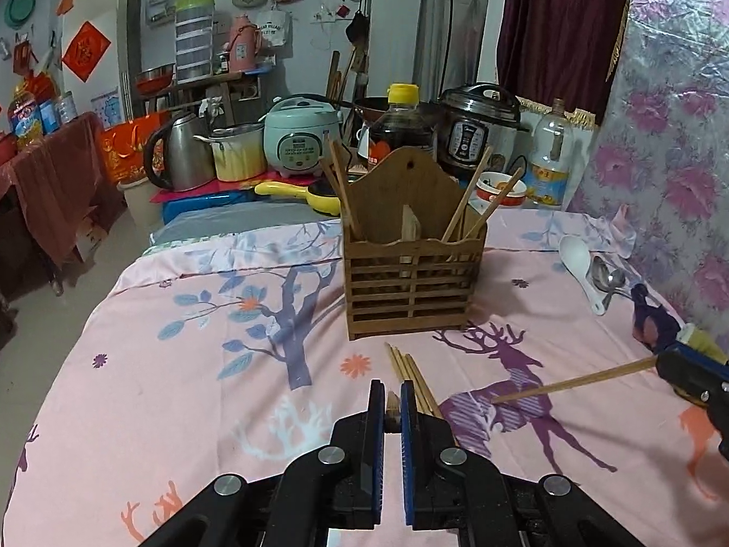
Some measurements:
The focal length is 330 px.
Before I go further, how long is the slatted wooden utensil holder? 8.1 inches.
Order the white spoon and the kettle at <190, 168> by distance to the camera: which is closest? The white spoon.
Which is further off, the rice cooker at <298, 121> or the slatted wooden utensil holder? The rice cooker.
